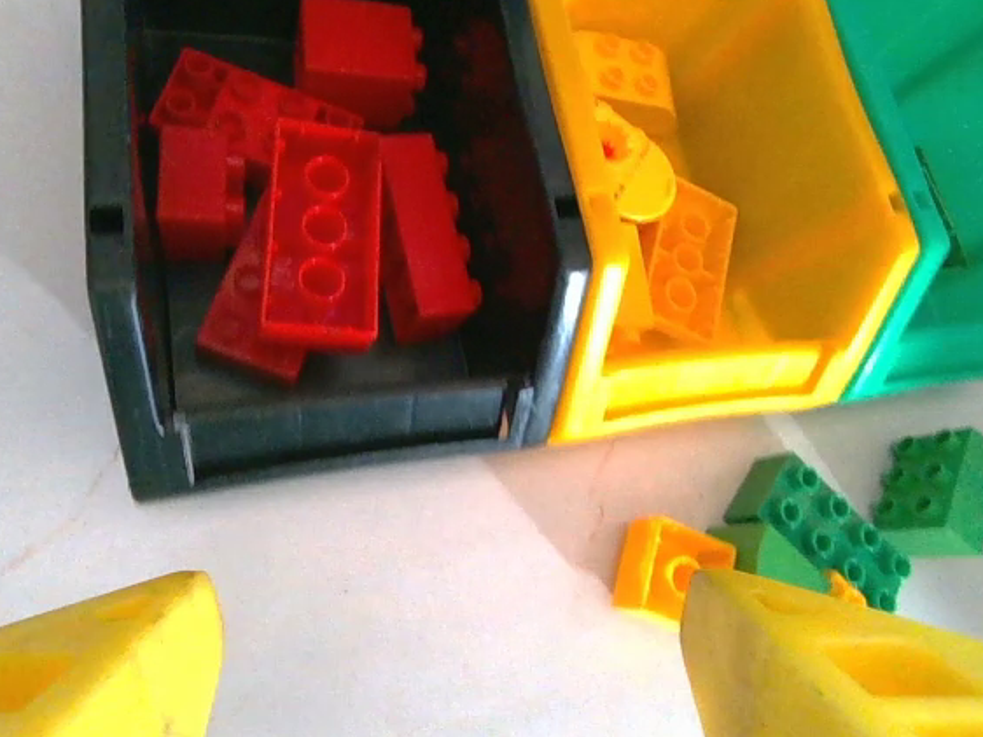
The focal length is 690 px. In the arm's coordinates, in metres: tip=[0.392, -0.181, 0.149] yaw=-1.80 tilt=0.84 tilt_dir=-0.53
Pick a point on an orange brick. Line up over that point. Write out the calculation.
Orange brick: at (667, 552)
Going straight down, the gripper lands at: (316, 603)
Offset right in the picture ≈ 0.113 m
Offset up in the picture ≈ 0.015 m
Picture right, in the arm's axes = (cos(yaw), sin(yaw)) = (cos(-1.80), sin(-1.80)) = (-0.227, -0.974)
Picture up, in the arm's axes = (-sin(yaw), cos(yaw)) = (0.974, -0.227)
Move = offset right × picture right + offset up × picture up = 0.113 × (-0.227, -0.974) + 0.015 × (0.974, -0.227) = (-0.011, -0.113) m
Target = tip + move = (0.392, -0.181) + (-0.011, -0.113) = (0.381, -0.294) m
Distance to move = √((-0.011)² + (-0.113)²) = 0.114 m
Lined up to begin with (within 0.02 m)? 0.114 ≥ 0.02, so no
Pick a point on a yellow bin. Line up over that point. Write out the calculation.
Yellow bin: at (775, 133)
Going straight down, the gripper lands at: (316, 603)
Offset right in the picture ≈ 0.155 m
Offset up in the picture ≈ 0.163 m
Picture right, in the arm's axes = (cos(yaw), sin(yaw)) = (cos(-1.80), sin(-1.80)) = (-0.227, -0.974)
Picture up, in the arm's axes = (-sin(yaw), cos(yaw)) = (0.974, -0.227)
Move = offset right × picture right + offset up × picture up = 0.155 × (-0.227, -0.974) + 0.163 × (0.974, -0.227) = (0.124, -0.188) m
Target = tip + move = (0.392, -0.181) + (0.124, -0.188) = (0.516, -0.369) m
Distance to move = √(0.124² + (-0.188)²) = 0.225 m
Lined up to begin with (within 0.02 m)? 0.225 ≥ 0.02, so no
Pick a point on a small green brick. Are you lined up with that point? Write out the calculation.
Small green brick: at (934, 510)
Going straight down, the gripper lands at: (316, 603)
Offset right in the picture ≈ 0.227 m
Offset up in the picture ≈ 0.030 m
Picture right, in the arm's axes = (cos(yaw), sin(yaw)) = (cos(-1.80), sin(-1.80)) = (-0.227, -0.974)
Picture up, in the arm's axes = (-sin(yaw), cos(yaw)) = (0.974, -0.227)
Move = offset right × picture right + offset up × picture up = 0.227 × (-0.227, -0.974) + 0.030 × (0.974, -0.227) = (-0.022, -0.228) m
Target = tip + move = (0.392, -0.181) + (-0.022, -0.228) = (0.370, -0.409) m
Distance to move = √((-0.022)² + (-0.228)²) = 0.229 m
Lined up (within 0.02 m)? 0.229 ≥ 0.02, so no
